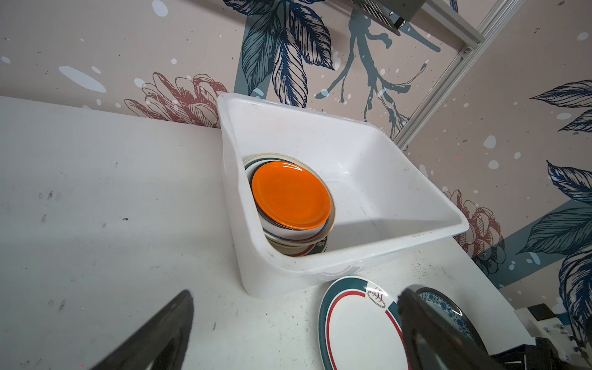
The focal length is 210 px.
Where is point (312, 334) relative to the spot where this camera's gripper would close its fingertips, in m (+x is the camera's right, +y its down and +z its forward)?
(0.026, 0.151, 0.198)

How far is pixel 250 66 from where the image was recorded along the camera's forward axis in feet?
1.614

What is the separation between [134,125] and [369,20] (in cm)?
58.6

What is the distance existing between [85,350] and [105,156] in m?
0.278

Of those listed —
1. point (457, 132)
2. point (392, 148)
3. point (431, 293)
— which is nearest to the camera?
point (431, 293)

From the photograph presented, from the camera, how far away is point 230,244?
33.8 centimetres

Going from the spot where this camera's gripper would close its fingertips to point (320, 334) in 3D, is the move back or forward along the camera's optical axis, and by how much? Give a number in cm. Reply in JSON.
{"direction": "forward", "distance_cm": 19.1}

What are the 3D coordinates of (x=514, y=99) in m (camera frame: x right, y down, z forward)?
(0.583, -0.202, 0.550)

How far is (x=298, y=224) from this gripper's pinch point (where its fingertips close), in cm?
24.3

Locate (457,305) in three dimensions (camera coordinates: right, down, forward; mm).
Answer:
(328, 236, 420)

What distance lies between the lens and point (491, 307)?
472 millimetres

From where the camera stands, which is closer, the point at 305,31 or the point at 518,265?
the point at 305,31

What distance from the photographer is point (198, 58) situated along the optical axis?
1.457 feet

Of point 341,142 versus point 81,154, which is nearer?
point 81,154

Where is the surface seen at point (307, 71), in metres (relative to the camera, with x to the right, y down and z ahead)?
(0.035, -0.268, 0.548)

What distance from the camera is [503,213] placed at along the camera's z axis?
22.20 inches

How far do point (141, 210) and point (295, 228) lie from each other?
23.9cm

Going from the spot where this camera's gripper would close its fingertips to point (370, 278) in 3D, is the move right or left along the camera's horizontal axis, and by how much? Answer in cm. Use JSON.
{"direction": "right", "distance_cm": 14.5}

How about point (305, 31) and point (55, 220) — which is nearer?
point (55, 220)

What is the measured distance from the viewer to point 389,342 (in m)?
0.322

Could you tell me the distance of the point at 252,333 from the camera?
26.5 centimetres

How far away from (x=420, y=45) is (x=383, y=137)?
29.8 cm

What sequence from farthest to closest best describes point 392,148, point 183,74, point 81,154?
point 392,148 → point 183,74 → point 81,154

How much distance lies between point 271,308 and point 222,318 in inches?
2.59

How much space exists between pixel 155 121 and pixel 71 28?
17.8 cm

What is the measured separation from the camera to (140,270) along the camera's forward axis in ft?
0.874

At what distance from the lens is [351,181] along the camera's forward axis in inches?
23.60
